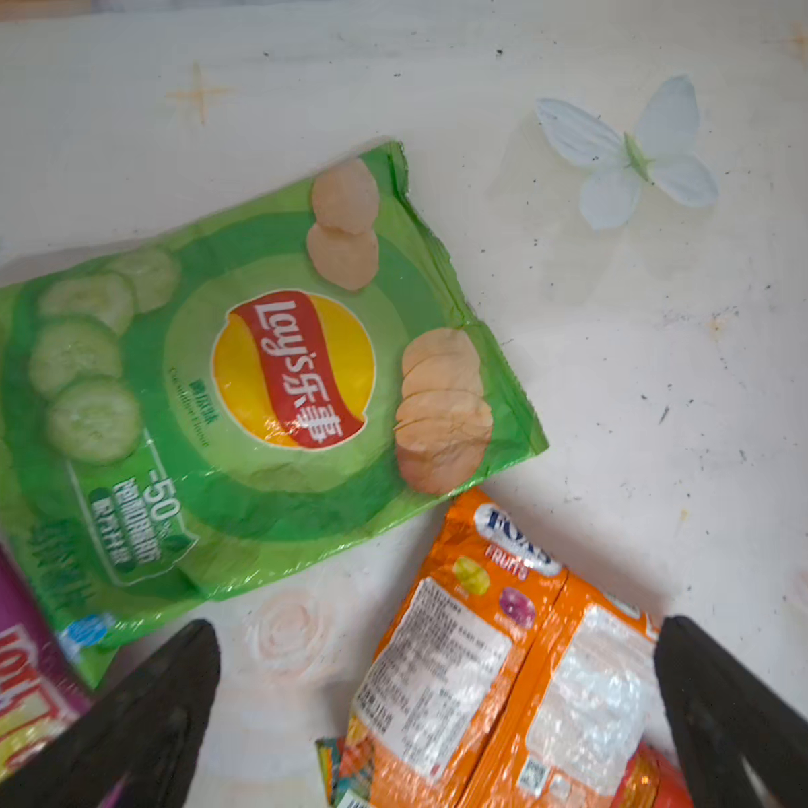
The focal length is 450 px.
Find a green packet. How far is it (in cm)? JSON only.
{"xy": [235, 394], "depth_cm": 21.6}
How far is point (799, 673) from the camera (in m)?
0.240
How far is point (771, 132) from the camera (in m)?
0.285
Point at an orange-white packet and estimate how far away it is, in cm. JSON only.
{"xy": [427, 702], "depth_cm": 18.6}
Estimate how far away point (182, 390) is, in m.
0.212
